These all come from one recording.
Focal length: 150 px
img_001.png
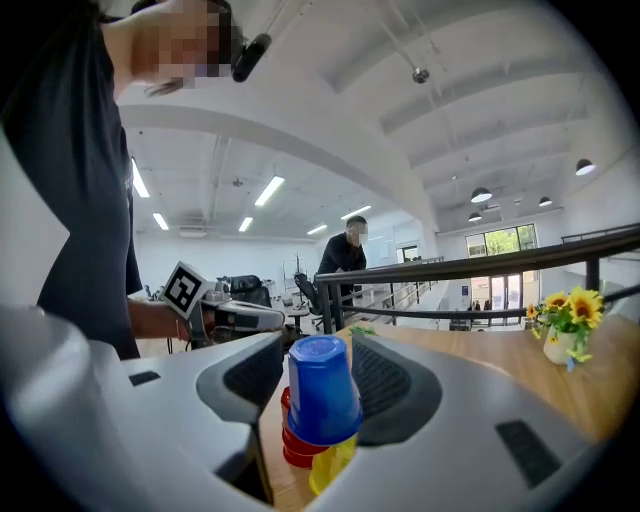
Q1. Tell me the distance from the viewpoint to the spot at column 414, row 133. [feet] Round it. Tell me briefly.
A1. 8 ft or so.

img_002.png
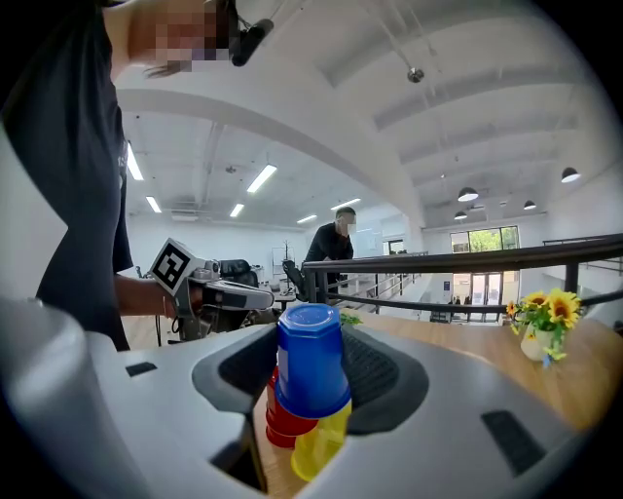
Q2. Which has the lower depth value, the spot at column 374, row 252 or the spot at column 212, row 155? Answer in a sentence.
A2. It's the spot at column 212, row 155.

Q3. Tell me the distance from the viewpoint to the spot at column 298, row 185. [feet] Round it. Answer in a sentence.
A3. The depth is 15 ft.

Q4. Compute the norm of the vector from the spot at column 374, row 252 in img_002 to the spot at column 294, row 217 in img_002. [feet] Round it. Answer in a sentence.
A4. That's roughly 13 ft.

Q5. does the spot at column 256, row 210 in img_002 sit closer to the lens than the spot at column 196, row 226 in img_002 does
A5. No.

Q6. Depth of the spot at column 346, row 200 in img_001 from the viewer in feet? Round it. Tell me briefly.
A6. 17 ft, roughly.

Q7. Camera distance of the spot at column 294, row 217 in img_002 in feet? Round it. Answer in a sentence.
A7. I'd estimate 23 ft.

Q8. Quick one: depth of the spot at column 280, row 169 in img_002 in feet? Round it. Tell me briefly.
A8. Looks like 12 ft.

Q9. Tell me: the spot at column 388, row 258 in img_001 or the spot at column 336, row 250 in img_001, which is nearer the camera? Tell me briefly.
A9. the spot at column 336, row 250 in img_001

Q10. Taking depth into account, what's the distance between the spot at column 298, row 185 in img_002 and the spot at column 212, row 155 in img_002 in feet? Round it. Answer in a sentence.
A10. The distance is about 9 ft.

